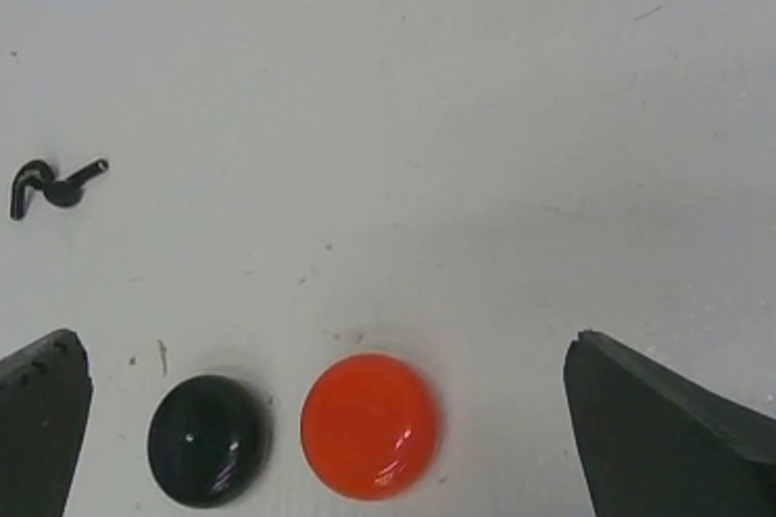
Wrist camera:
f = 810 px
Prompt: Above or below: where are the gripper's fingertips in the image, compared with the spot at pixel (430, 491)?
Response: above

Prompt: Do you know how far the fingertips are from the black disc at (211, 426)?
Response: about 6.2 inches

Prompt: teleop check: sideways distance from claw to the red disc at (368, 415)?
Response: right by 0.5 inches

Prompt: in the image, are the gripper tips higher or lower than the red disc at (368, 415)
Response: higher

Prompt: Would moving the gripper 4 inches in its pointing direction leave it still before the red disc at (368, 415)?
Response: no

